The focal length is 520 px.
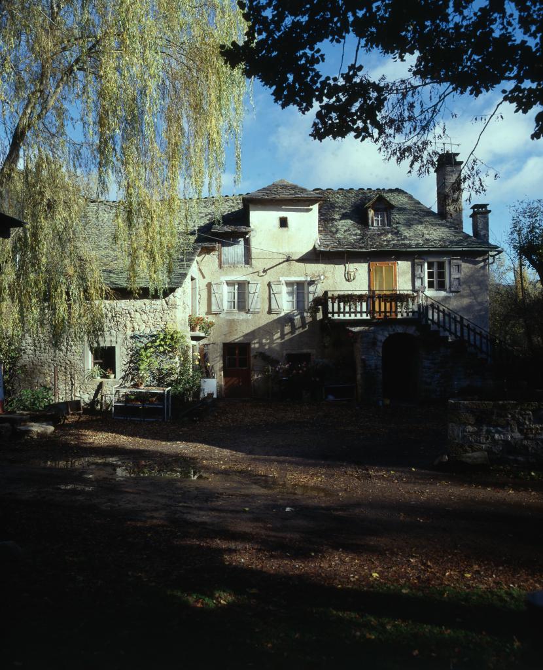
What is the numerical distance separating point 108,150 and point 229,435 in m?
6.09

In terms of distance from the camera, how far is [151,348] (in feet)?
46.4

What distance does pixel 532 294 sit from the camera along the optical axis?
84.9 feet

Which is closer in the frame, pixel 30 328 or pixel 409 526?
pixel 409 526

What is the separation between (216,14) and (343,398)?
40.3 feet

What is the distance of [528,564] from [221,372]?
15874mm

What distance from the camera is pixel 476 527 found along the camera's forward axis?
4840mm

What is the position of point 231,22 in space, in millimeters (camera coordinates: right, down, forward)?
(-659, -5199, 8656)

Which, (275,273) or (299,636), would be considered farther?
(275,273)

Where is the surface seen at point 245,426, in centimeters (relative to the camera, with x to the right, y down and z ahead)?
(-63, 220, 1242)

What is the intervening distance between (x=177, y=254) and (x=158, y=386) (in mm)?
4690

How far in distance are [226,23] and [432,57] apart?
5.20 metres

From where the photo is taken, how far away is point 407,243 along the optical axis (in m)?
19.3

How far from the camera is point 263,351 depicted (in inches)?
756

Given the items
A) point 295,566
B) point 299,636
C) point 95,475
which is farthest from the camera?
point 95,475

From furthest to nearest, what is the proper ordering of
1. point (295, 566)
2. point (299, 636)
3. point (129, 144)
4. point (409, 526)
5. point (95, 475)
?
point (129, 144), point (95, 475), point (409, 526), point (295, 566), point (299, 636)

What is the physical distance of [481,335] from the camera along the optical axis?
1664 centimetres

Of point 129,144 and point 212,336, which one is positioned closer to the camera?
point 129,144

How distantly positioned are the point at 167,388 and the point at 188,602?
983 cm

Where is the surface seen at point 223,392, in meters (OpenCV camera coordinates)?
(-1.79, 2.13, 19.36)

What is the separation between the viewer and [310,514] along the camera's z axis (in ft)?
17.2

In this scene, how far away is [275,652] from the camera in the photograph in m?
2.62

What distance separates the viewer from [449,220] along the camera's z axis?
2028cm
